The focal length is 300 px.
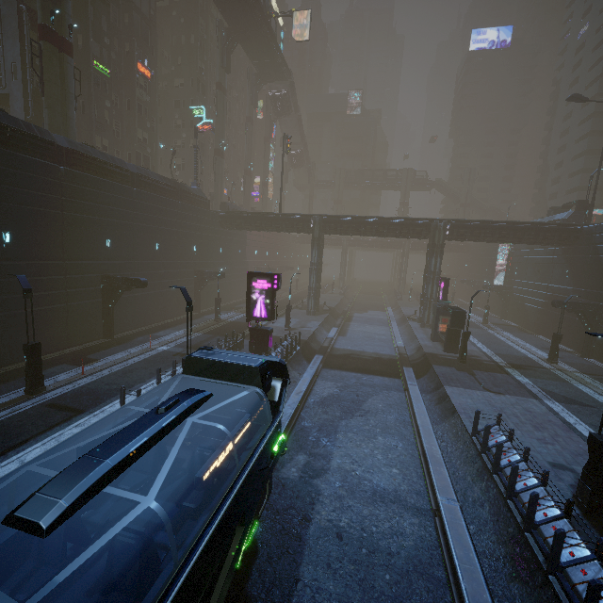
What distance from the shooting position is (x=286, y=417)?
14.4 m

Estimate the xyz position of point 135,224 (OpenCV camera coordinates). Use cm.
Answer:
(-1396, -645, 2531)

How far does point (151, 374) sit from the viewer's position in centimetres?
1742

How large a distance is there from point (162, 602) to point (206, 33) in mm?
65565

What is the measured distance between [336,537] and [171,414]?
743 centimetres

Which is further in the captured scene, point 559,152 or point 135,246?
point 559,152

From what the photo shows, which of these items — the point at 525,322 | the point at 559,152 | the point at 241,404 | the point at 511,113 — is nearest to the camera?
the point at 241,404

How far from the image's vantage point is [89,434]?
38.2ft

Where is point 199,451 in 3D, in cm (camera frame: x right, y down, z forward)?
(-191, 281, 564)

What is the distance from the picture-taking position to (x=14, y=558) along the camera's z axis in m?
4.23

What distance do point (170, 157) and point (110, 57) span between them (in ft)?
56.0

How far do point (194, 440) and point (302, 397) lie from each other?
9983 mm

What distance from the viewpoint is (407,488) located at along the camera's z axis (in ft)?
37.5

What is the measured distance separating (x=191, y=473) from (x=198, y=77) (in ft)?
191

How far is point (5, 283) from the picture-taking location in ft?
54.8

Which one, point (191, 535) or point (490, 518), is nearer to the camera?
point (191, 535)

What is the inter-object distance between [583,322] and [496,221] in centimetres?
1216

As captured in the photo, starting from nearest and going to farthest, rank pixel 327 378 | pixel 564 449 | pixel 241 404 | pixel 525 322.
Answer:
pixel 241 404
pixel 564 449
pixel 327 378
pixel 525 322

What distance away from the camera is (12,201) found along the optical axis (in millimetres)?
16672

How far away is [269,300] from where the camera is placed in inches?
797

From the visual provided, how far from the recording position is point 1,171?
1605 centimetres

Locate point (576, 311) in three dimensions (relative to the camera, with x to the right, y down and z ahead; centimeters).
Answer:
(2414, 87, 2650)

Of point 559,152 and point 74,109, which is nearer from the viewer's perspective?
point 74,109
